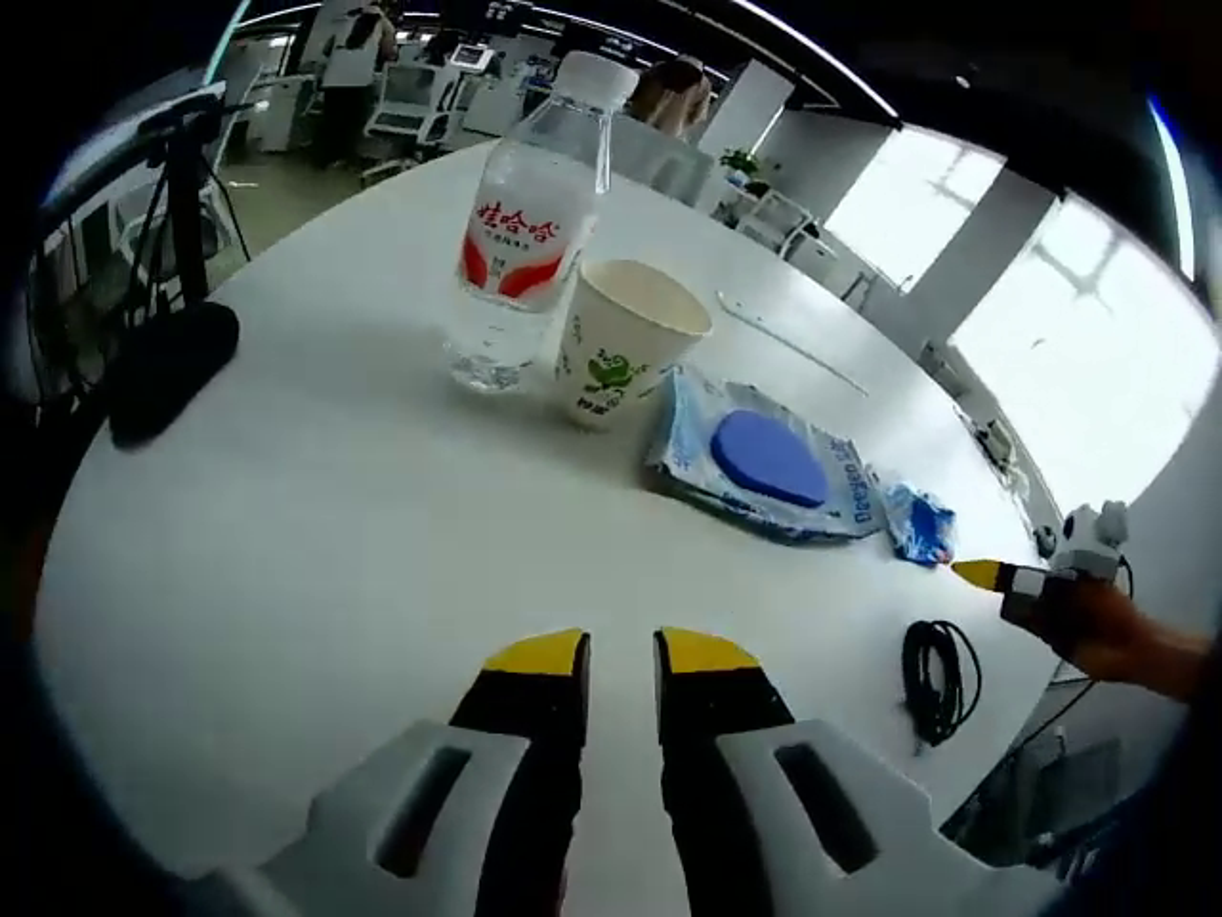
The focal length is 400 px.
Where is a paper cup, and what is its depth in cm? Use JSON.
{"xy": [634, 319], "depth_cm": 16.9}
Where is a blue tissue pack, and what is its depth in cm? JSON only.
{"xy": [680, 457], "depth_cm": 22.8}
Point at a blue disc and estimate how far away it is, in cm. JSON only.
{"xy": [757, 449], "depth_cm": 26.7}
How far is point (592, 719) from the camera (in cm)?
13.2
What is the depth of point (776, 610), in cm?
20.4
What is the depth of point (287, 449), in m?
0.136
